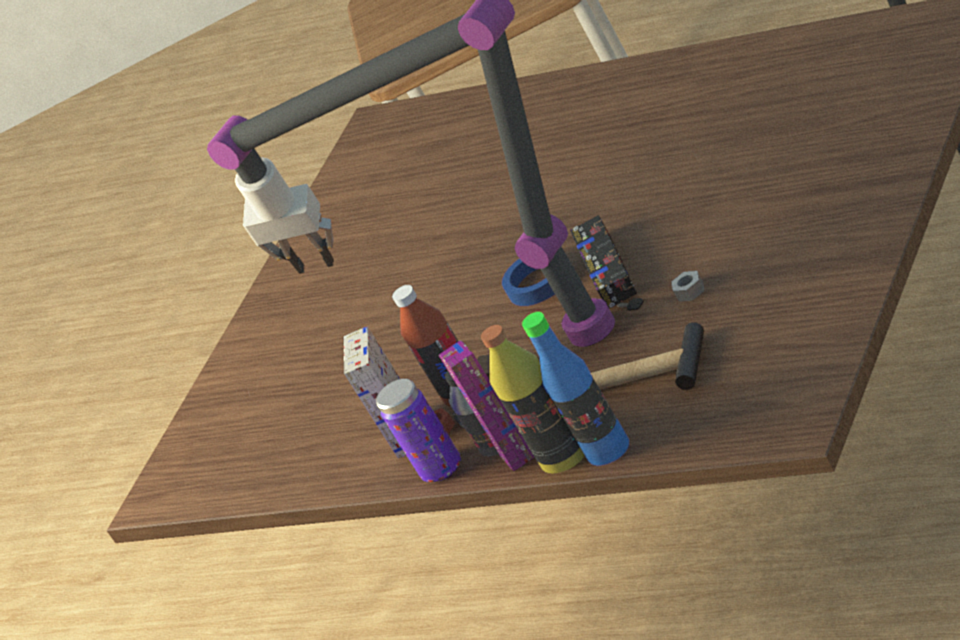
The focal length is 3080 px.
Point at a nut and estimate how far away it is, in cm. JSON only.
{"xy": [688, 286], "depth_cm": 422.4}
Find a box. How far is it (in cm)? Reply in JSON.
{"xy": [603, 262], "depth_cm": 433.9}
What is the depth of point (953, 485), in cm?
466.3
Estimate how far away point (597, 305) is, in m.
4.264
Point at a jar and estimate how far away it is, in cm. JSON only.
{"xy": [418, 430], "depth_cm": 412.1}
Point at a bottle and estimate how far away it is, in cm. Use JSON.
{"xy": [426, 337], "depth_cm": 422.9}
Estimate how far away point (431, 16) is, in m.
5.607
